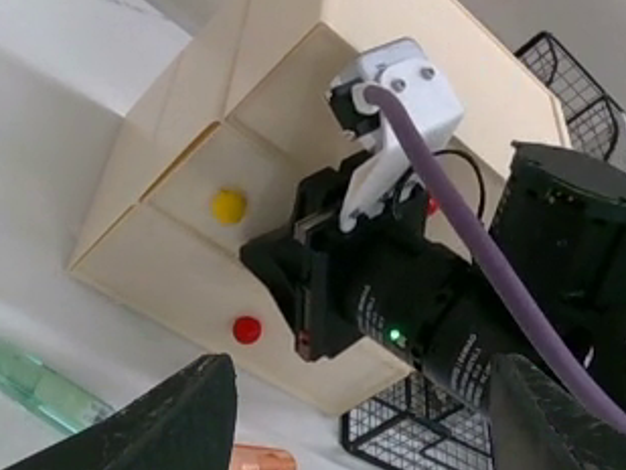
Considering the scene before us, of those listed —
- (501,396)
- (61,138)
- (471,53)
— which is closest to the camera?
(501,396)

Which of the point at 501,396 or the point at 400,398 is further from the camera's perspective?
the point at 400,398

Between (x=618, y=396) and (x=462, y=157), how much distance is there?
16.3 centimetres

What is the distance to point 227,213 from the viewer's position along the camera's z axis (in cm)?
46.1

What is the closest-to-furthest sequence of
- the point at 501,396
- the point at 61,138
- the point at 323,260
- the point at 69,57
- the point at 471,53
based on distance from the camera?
the point at 501,396
the point at 323,260
the point at 471,53
the point at 61,138
the point at 69,57

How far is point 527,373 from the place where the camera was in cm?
12.3

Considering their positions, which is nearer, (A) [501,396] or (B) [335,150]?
(A) [501,396]

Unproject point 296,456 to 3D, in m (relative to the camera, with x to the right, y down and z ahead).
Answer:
(-0.011, 0.157, 0.554)

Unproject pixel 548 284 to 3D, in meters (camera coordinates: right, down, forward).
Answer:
(0.096, 0.020, 0.317)

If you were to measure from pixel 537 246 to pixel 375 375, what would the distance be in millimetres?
270

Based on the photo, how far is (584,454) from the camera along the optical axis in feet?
0.29

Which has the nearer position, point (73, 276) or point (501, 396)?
point (501, 396)

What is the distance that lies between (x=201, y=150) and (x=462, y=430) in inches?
15.27

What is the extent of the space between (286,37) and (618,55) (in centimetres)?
49.2

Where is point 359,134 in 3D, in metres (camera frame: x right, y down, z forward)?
(0.021, -0.043, 0.346)

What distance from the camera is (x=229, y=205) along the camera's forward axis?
1.503 ft

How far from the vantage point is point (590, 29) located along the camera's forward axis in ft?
2.48

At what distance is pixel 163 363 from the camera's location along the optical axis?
52.1cm

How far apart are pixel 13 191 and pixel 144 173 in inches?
3.84

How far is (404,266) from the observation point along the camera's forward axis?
1.178 ft

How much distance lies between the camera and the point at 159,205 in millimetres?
465

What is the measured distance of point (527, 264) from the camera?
0.32 meters

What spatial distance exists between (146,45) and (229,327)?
0.956 feet
